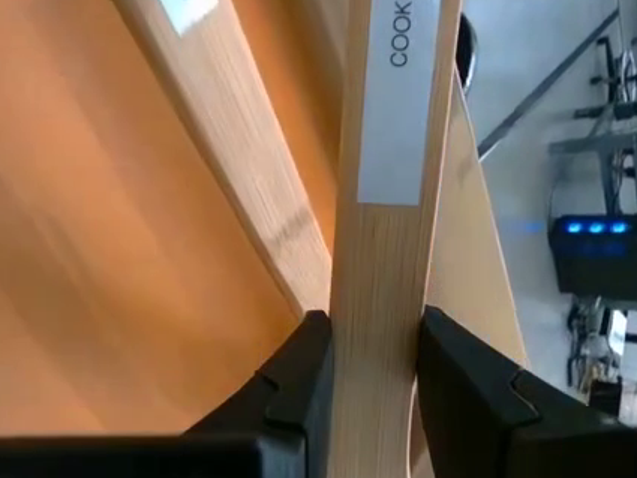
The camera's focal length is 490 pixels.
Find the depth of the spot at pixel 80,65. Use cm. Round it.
The spot at pixel 80,65 sits about 14cm away.
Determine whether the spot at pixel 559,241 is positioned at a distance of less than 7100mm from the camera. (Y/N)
Y
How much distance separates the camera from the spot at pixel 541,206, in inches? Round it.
Looks like 113in.
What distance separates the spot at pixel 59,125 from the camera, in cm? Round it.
Looks like 14cm.
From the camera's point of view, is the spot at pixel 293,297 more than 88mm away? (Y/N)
Y
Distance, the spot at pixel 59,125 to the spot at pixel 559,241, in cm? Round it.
Approximately 326cm.
